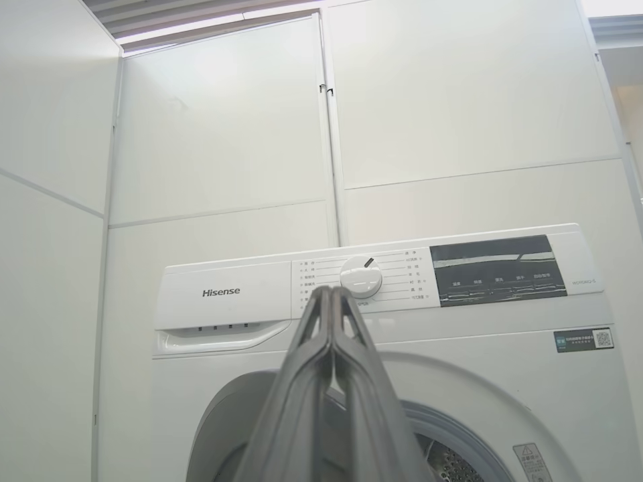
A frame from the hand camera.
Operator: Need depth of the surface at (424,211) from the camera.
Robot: 88.2 cm
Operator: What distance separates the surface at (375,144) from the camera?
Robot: 93.2 cm
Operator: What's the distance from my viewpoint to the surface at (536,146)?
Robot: 87.9 cm
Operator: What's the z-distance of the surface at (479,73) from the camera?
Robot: 93.0 cm
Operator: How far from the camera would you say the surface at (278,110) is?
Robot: 99.8 cm
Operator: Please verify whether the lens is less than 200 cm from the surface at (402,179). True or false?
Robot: true
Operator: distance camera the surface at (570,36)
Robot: 91.5 cm
